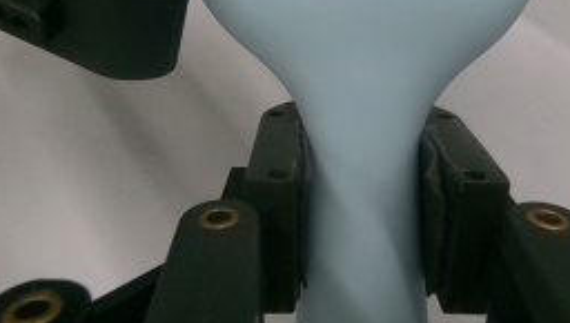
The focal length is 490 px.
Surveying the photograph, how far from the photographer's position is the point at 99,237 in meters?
0.183

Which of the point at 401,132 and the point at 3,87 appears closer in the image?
the point at 401,132

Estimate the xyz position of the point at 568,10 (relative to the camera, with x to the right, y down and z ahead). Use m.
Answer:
(0.136, -0.072, 0.218)

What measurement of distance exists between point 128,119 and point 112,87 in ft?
0.068

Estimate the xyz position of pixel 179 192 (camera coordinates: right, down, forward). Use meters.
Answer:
(-0.040, 0.012, 0.189)

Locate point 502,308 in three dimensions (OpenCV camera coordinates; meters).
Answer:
(0.032, 0.021, 0.070)

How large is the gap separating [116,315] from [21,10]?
49 millimetres

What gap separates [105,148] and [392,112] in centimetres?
15.1

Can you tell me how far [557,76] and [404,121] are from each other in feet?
0.500

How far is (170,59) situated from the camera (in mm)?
90

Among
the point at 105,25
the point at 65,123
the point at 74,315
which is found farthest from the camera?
the point at 65,123

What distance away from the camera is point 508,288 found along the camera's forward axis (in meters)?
0.067

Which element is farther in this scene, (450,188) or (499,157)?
(499,157)

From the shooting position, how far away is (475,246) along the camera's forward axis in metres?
0.073

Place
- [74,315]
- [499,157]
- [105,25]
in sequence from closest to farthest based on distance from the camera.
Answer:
[74,315]
[105,25]
[499,157]

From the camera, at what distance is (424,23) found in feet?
0.248

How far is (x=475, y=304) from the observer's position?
78mm

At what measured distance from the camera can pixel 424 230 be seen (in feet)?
0.280

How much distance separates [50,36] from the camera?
0.271 ft

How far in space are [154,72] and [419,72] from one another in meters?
0.048

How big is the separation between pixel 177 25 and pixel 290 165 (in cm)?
3.1

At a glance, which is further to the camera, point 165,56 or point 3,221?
point 3,221

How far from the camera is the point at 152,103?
0.699ft
